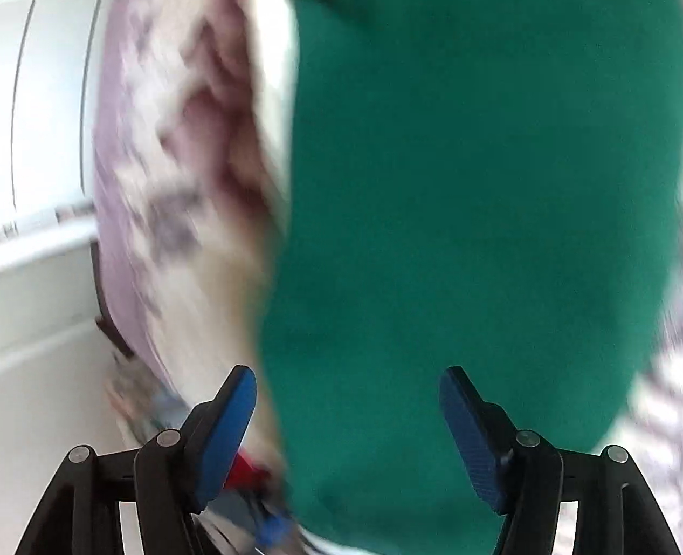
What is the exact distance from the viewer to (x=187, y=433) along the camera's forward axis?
7.8 cm

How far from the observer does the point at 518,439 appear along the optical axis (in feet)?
0.24

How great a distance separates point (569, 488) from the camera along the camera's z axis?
58 millimetres

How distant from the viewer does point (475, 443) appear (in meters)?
0.08

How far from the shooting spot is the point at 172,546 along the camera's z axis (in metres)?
0.04

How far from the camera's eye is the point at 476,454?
0.265 feet

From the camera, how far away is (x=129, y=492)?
6.2cm
